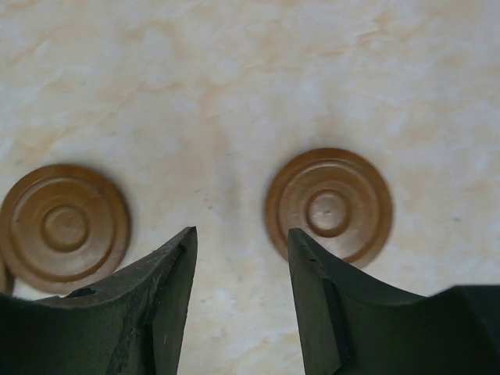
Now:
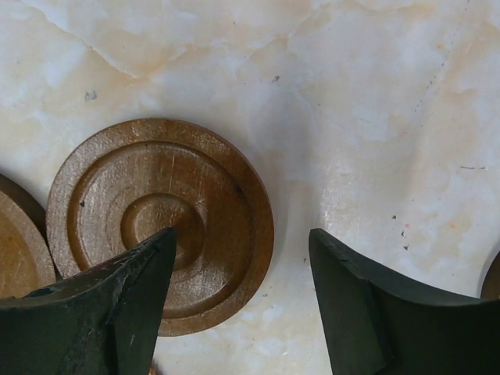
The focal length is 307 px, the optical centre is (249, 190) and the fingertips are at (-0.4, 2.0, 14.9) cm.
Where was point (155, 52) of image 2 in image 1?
[49, 134]
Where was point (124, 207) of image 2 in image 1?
[40, 217]
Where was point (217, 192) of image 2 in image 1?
[90, 197]
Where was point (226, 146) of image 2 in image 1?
[90, 171]
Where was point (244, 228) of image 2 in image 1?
[109, 214]
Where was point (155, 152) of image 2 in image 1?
[52, 183]
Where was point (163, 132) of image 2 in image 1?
[55, 171]
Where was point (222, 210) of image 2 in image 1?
[94, 206]
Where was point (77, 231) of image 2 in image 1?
[16, 238]
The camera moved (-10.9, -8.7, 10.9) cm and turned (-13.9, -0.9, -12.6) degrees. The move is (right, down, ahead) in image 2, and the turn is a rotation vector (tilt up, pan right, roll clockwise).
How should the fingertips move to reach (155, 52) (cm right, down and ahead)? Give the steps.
Match in image 1: (49, 134)
Lens distortion: small
Without the rotation = (49, 134) rotated by (13.9, 0.9, 12.6) degrees = (64, 6)
Disparity in x = 64 - 155 = -91 px
Pixels from centre = 64 - 249 = -185 px
Depth = (focal length * move right - pixels from centre * move ahead) / disparity = (307 * (-10.9) - (-185) * 10.9) / (-91) = (-3346.3 - (-2016.5)) / (-91) = -1329.8 / (-91) = 14.6 cm
Right of the camera = (x - centre x) * depth / focal length = (155 - 249) * 14.6 / 307 = -4.5 cm
Down from the camera = (y - centre y) * depth / focal length = (52 - 190) * 14.6 / 307 = -6.6 cm
Offset = (right, down, depth) - fingertips = (-4.5, -6.6, 14.6) - (-0.4, 2.0, 14.9) = (-4.1, -8.6, -0.3) cm
Between the fingers? no
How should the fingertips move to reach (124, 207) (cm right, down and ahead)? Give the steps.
Match in image 1: (40, 217)
Lens distortion: small
Without the rotation = (40, 217) rotated by (13.9, 0.9, 12.6) degrees = (49, 96)
Disparity in y = 96 - 207 = -111 px
Pixels from centre = 96 - 190 = -94 px
Depth = (focal length * move down - pixels from centre * move ahead) / disparity = (307 * (-8.7) - (-94) * 10.9) / (-111) = (-2670.9 - (-1024.6)) / (-111) = -1646.3 / (-111) = 14.8 cm
Right of the camera = (x - centre x) * depth / focal length = (124 - 249) * 14.8 / 307 = -6.0 cm
Down from the camera = (y - centre y) * depth / focal length = (207 - 190) * 14.8 / 307 = 0.8 cm
Offset = (right, down, depth) - fingertips = (-6.0, 0.8, 14.8) - (-0.4, 2.0, 14.9) = (-5.6, -1.2, -0.1) cm
Between the fingers? no
